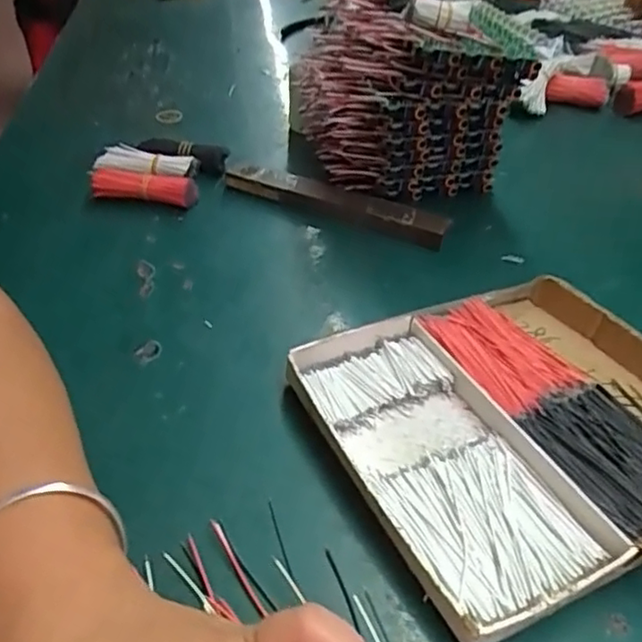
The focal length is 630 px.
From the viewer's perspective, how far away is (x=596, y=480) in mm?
323

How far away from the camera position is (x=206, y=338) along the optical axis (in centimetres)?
41.9

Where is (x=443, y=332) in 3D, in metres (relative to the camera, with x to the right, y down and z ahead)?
(0.078, 0.007, 0.404)

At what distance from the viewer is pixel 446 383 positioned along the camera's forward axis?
0.38 meters

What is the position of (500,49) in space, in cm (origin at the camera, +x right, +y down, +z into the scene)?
(13.7, -20.8, 48.6)

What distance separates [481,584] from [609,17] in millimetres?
1116

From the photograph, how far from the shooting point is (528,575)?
288mm

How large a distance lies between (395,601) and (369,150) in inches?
14.77

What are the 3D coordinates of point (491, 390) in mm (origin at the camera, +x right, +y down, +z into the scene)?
(99, 40, 367)

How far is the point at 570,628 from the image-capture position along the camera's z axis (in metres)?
0.28

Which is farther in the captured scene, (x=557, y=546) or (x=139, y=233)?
(x=139, y=233)

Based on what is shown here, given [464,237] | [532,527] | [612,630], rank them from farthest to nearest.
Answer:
[464,237] > [532,527] > [612,630]

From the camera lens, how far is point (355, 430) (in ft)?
1.17

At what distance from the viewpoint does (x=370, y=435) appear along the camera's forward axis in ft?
1.17

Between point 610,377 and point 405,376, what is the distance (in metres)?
0.13

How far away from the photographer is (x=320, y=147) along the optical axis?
1.915 ft

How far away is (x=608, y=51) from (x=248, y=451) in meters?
0.85

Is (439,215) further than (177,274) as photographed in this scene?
Yes

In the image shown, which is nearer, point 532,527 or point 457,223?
point 532,527

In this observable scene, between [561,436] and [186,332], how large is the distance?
0.24 metres

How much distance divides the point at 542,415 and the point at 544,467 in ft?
0.12

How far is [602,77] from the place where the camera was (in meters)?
0.76

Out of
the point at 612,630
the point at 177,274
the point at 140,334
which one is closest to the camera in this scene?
the point at 612,630
